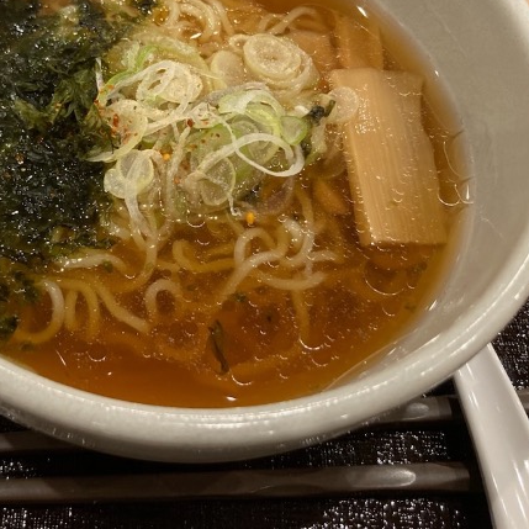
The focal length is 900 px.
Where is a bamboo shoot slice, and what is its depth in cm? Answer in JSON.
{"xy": [391, 159], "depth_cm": 25.1}
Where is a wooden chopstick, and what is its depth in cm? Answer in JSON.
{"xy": [178, 487], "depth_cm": 20.2}
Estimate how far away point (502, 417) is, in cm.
20.8
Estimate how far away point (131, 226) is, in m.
0.24
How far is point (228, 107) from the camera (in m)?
0.25
